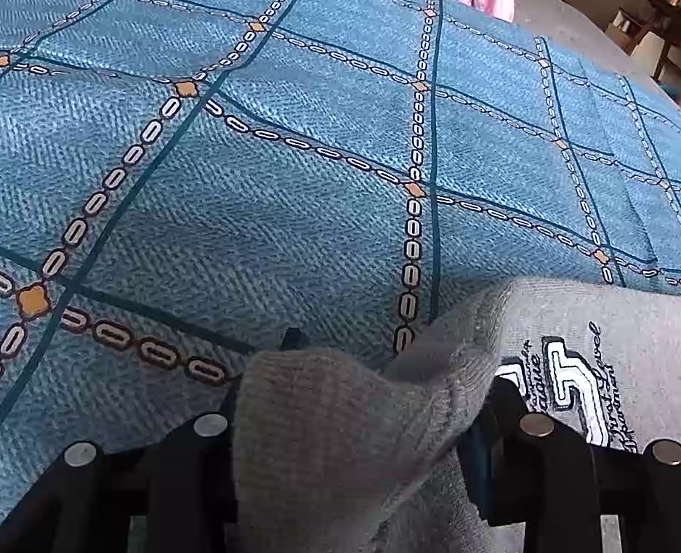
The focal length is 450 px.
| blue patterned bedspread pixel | (233, 152) |
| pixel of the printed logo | (569, 384) |
